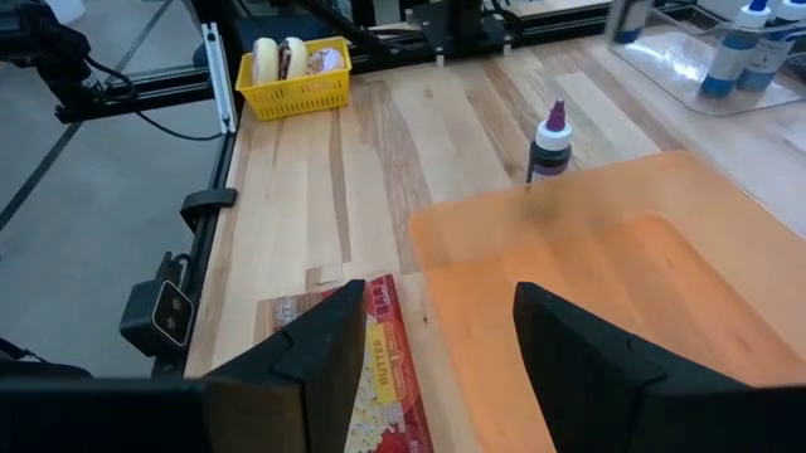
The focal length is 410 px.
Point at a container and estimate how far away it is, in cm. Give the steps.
Pixel: (309, 93)
Edges: (239, 90), (350, 68)
Apparent size = sqrt((350 - 239)^2 + (90 - 68)^2) = 113 px
True size ≈ 14.8 cm
Distance from the camera = focal length * true size / apparent size = 410 * 14.8 / 113 = 53.7 cm
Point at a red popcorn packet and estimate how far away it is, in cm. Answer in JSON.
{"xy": [387, 422], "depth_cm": 27.0}
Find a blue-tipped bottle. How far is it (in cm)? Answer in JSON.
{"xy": [734, 50], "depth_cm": 47.0}
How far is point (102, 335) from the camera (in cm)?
139.1
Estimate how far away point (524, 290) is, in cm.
10.0
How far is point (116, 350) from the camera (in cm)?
134.3
